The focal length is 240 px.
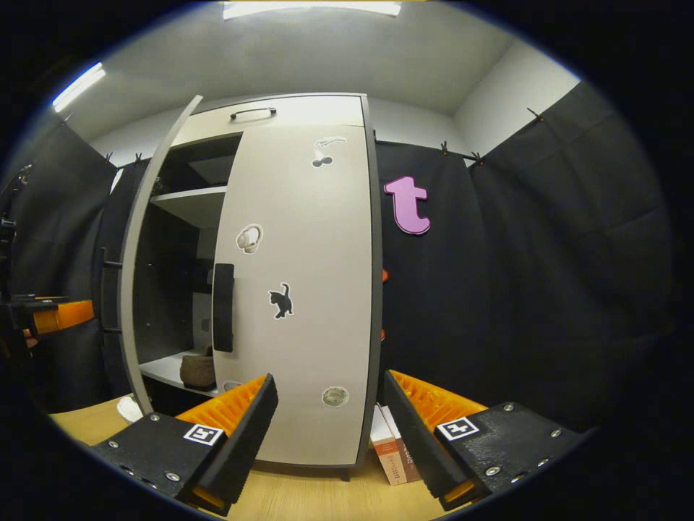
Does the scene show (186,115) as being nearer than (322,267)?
No

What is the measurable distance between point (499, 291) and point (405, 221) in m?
0.514

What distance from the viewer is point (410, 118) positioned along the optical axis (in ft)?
5.394

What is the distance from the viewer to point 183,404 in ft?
1.379

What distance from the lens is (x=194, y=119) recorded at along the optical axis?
41.7 centimetres

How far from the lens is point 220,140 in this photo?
0.422 metres

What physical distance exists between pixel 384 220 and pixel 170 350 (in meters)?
0.914

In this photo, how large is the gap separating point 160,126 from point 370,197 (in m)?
2.202

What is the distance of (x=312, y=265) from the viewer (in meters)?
0.342

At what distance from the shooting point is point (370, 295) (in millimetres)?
342

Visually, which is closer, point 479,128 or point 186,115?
point 186,115

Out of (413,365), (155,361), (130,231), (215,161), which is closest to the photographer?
(130,231)

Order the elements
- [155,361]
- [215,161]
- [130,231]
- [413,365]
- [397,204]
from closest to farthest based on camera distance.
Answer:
[130,231], [155,361], [215,161], [413,365], [397,204]

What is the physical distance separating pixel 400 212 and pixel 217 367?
857 mm

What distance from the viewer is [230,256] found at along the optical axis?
1.091ft

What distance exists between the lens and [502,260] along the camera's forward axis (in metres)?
0.798

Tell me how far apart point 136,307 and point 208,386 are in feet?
0.869

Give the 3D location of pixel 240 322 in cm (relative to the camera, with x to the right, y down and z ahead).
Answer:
(-16.1, 10.7, 31.3)

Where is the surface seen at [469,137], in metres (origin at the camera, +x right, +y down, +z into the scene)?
(1.107, -1.219, 1.531)

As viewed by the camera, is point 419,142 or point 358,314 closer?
point 358,314

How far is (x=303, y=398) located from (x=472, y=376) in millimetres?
771

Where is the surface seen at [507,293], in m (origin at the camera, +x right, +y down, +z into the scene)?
(0.644, 0.140, 0.743)

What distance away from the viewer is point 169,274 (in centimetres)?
48.7
